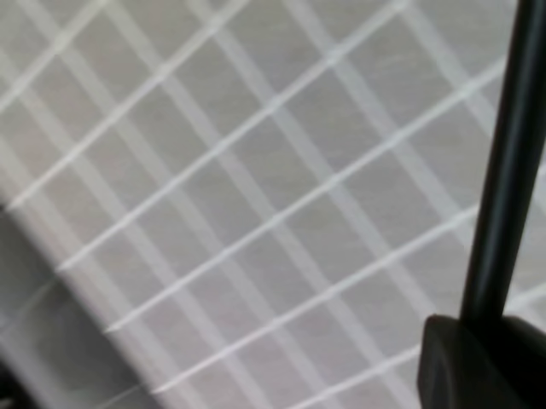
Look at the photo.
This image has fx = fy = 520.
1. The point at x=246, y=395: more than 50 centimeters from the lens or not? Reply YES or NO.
NO
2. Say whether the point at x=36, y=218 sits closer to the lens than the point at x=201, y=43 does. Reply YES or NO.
NO
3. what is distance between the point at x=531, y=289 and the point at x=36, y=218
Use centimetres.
29.2 centimeters
